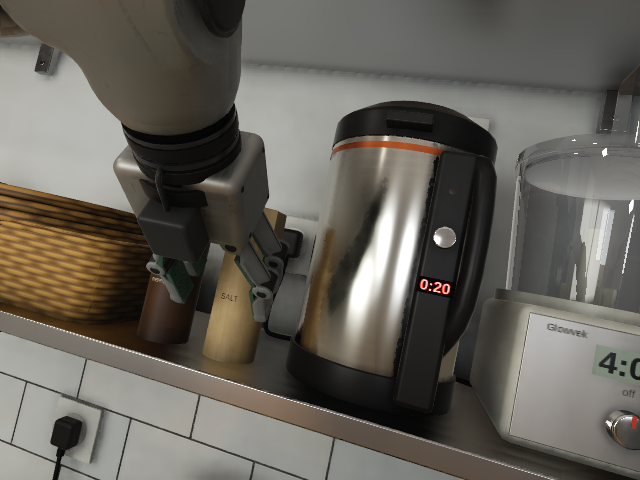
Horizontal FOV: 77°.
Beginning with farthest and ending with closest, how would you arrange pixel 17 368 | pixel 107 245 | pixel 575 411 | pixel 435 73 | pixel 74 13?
pixel 17 368, pixel 435 73, pixel 107 245, pixel 575 411, pixel 74 13

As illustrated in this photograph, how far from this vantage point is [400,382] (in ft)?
1.058

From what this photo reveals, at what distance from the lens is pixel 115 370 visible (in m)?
0.636

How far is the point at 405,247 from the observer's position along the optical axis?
0.344 m

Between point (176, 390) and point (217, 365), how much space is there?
0.299 m

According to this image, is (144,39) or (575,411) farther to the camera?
(575,411)

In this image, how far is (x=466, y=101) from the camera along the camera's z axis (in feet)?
1.853

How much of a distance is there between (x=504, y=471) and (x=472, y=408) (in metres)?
0.123

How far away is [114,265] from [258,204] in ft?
0.722

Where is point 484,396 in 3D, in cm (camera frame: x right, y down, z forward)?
(15.5, 14.8, 37.7)

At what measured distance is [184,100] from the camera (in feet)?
0.602

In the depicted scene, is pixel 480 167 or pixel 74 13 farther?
pixel 480 167

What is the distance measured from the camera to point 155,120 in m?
0.189

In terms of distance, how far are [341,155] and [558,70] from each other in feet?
1.047

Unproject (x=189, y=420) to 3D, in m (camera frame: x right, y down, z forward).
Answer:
(-0.195, 0.270, 0.599)

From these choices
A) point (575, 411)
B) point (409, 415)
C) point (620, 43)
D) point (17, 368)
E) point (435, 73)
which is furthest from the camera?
point (17, 368)

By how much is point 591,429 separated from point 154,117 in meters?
0.351

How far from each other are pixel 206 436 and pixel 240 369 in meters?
0.297

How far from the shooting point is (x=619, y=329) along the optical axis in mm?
294

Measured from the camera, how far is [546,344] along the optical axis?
11.89 inches

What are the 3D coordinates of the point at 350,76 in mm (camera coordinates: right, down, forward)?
(46, -249, 609)

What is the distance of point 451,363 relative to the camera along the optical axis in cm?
37.2
